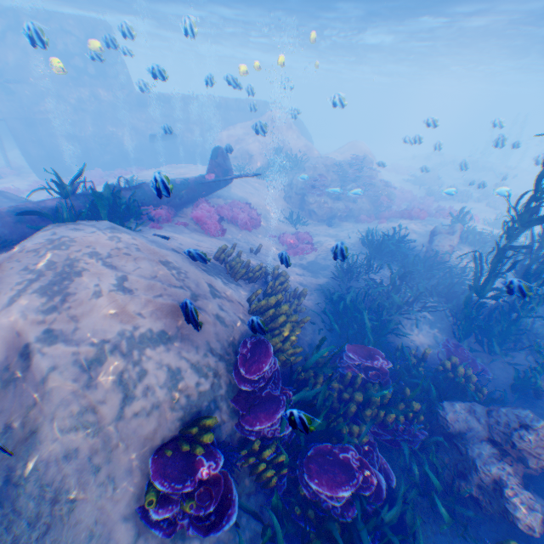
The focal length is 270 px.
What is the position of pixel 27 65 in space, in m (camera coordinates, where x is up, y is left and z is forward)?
(15.93, 18.88, 21.02)

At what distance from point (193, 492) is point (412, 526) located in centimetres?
375

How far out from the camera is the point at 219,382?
16.3 feet

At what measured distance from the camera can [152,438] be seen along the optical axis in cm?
404

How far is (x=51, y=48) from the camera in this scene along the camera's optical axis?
21.2 metres

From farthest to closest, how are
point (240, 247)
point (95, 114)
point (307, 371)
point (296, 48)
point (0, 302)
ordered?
point (296, 48) → point (95, 114) → point (240, 247) → point (307, 371) → point (0, 302)

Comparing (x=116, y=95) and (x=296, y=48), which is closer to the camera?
(x=116, y=95)

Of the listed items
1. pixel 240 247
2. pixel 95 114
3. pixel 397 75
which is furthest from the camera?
pixel 397 75

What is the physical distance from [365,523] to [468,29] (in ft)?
108

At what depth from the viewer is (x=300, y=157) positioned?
22.2 meters

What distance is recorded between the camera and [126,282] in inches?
190

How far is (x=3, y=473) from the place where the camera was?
11.4 ft

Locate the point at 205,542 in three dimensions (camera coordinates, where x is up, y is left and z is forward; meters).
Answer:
(-3.98, 0.98, 4.00)

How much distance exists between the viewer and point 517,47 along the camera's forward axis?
25656 millimetres

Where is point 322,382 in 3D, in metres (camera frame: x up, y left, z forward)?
(-2.66, -1.21, 6.52)

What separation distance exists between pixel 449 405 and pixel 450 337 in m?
3.28

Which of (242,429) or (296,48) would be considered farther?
(296,48)

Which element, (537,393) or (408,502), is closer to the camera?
(408,502)

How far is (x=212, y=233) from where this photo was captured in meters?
10.1

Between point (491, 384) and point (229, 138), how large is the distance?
2274cm

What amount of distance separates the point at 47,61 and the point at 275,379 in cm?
3015

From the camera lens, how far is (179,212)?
11086 millimetres

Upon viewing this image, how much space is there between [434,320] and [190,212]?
10.2m
